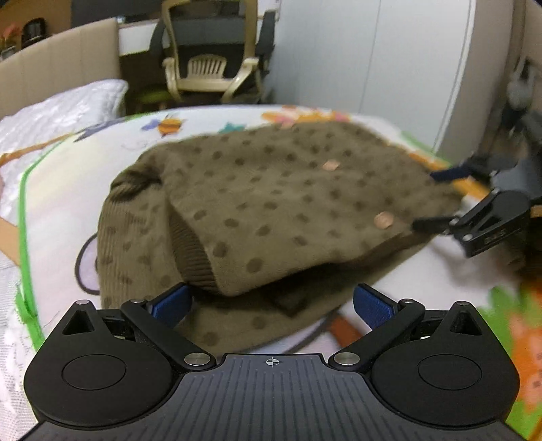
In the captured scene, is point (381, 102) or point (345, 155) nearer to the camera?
point (345, 155)

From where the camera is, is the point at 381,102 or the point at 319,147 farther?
the point at 381,102

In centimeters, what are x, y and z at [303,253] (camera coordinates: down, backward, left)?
(1.7, -15.0, -1.8)

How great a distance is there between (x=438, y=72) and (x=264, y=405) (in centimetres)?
93.1

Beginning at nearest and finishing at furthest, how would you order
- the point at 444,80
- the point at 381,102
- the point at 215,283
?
the point at 215,283, the point at 444,80, the point at 381,102

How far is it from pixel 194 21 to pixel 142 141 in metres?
1.16

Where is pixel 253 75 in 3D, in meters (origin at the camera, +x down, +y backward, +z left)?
(-0.695, -1.046, 0.089)

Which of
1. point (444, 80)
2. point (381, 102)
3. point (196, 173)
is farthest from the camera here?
point (381, 102)

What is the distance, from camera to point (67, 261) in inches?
6.20

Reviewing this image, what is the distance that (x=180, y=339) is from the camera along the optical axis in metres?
0.07

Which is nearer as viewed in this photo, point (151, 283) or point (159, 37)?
point (151, 283)

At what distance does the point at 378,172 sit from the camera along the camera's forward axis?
0.24 meters

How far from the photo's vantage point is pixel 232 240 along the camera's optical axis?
152 mm

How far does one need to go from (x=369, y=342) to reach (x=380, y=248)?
0.405 ft

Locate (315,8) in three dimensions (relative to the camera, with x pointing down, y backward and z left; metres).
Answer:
(-1.069, -0.907, -0.213)

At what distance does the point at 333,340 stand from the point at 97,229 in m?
0.21

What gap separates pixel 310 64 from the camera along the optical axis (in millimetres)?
1119

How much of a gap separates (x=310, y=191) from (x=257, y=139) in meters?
0.09

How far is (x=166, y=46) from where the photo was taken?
0.97 metres

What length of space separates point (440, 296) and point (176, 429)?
0.20 meters

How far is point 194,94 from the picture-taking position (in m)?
1.11

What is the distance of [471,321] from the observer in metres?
0.07

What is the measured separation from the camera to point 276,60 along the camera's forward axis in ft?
4.45
